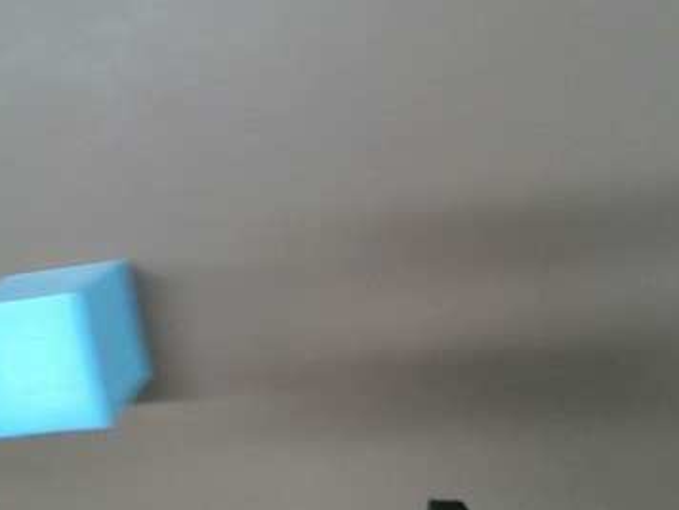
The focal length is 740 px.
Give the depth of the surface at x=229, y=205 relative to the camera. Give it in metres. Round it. approximately 0.34 metres
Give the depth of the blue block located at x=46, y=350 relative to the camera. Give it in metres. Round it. approximately 0.30 metres
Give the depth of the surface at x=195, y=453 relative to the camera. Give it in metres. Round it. approximately 0.37 metres
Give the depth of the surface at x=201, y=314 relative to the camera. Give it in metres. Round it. approximately 0.35 metres
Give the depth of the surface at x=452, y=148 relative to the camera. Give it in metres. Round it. approximately 0.33 metres
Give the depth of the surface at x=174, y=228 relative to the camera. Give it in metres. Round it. approximately 0.34 metres
